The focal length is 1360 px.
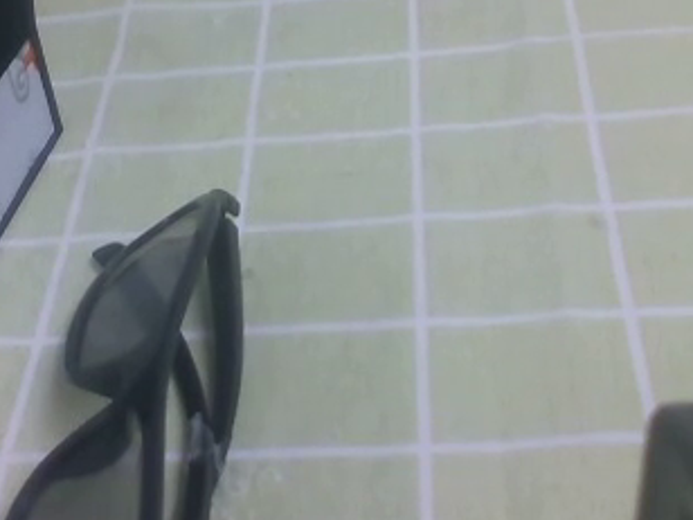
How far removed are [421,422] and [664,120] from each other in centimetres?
12.3

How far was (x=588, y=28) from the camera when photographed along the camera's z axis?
0.412 m

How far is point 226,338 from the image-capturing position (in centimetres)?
32.6

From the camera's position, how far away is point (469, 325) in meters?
0.323

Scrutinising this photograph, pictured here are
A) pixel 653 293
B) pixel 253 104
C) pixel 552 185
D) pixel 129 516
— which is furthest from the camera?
pixel 253 104

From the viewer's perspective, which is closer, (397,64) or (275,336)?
(275,336)

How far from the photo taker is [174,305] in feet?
1.010

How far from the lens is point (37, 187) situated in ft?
1.260

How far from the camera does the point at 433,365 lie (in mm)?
314

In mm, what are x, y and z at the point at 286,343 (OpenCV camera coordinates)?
(-14, 20, 325)

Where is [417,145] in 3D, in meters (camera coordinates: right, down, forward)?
(0.019, -0.032, 0.379)

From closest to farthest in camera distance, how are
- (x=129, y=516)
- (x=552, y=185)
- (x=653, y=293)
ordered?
(x=129, y=516), (x=653, y=293), (x=552, y=185)

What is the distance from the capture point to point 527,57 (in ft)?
1.327

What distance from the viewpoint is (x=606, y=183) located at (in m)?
0.358

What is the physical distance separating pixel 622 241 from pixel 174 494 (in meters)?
0.127

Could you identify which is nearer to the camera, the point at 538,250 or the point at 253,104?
the point at 538,250

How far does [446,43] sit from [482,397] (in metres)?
0.145

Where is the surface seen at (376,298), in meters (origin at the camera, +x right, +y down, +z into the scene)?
(0.007, 0.009, 0.334)

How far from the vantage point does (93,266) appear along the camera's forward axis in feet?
1.164

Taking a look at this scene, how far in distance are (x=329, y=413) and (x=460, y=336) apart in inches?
1.46

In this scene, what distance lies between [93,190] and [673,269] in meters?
0.157

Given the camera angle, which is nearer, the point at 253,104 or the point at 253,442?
the point at 253,442

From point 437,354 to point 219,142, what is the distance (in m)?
0.108
